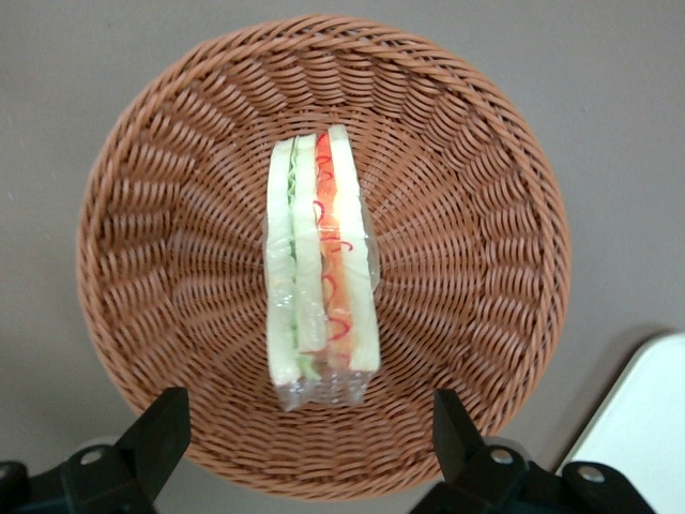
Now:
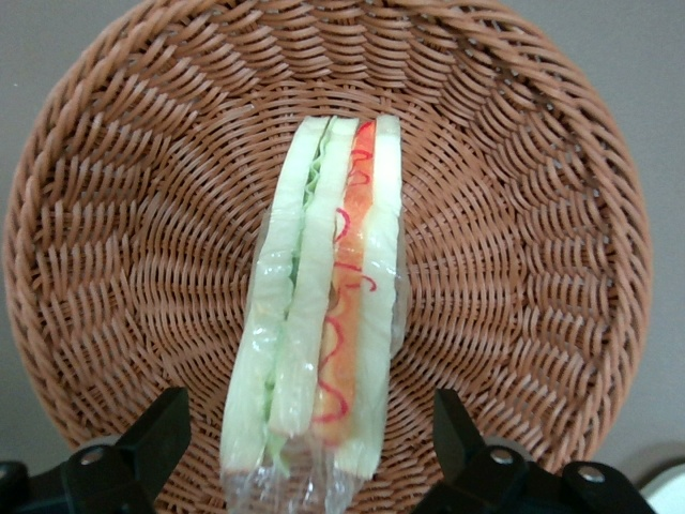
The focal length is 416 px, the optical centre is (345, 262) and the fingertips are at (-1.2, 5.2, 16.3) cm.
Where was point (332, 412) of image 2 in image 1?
[339, 332]
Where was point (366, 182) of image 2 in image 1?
[330, 177]
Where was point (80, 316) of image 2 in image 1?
[144, 336]
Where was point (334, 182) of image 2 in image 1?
[307, 183]
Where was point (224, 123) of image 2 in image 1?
[216, 163]
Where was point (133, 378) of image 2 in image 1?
[194, 378]
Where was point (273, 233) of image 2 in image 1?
[272, 229]
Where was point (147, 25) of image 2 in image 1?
[148, 107]
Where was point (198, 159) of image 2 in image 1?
[203, 194]
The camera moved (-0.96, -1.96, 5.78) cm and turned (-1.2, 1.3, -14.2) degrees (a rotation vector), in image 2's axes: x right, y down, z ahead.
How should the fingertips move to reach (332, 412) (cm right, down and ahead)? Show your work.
In image 1: (339, 332)
Lens distortion: small
With the camera's turn undone = (339, 332) rotated by (1.2, -1.3, 14.2) degrees = (314, 318)
Parallax in y = 318 − 412 = -94 px
Pixels from centre = 318 − 262 = 56 px
Depth = (focal length × move down − pixels from centre × move ahead) ÷ parallax = (416 × (-1.96) − 56 × 5.78) ÷ (-94) = (-815.36 − 323.68) ÷ (-94) = -1139.04 ÷ (-94) = 12.1 cm
Right of the camera = (x − centre x) × depth ÷ focal length = (332 − 345) × 12.1 ÷ 416 = -0.4 cm
Down from the camera = (y − centre y) × depth ÷ focal length = (412 − 262) × 12.1 ÷ 416 = 4.4 cm
Offset = (right, down, depth) − fingertips = (-0.4, 4.4, 12.1) − (-1.2, 5.2, 16.3) = (0.8, -0.8, -4.2) cm
Is that point where the fingertips would close? maybe
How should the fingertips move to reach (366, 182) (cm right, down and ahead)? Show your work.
In image 1: (330, 177)
Lens distortion: small
With the camera's turn undone = (330, 177) rotated by (1.2, -1.3, 14.2) degrees = (343, 166)
Parallax in x = 343 − 366 = -23 px
Pixels from centre = 343 − 345 = -2 px
Depth = (focal length × move right − pixels from centre × move ahead) ÷ parallax = (416 × (-0.96) − (-2) × 5.78) ÷ (-23) = (-399.36 − (-11.56)) ÷ (-23) = -387.8 ÷ (-23) = 16.9 cm
Right of the camera = (x − centre x) × depth ÷ focal length = (366 − 345) × 16.9 ÷ 416 = 0.9 cm
Down from the camera = (y − centre y) × depth ÷ focal length = (182 − 262) × 16.9 ÷ 416 = -3.2 cm
Offset = (right, down, depth) − fingertips = (0.9, -3.2, 16.9) − (-1.2, 5.2, 16.3) = (2.1, -8.4, 0.6) cm
Is that point where the fingertips would close? no
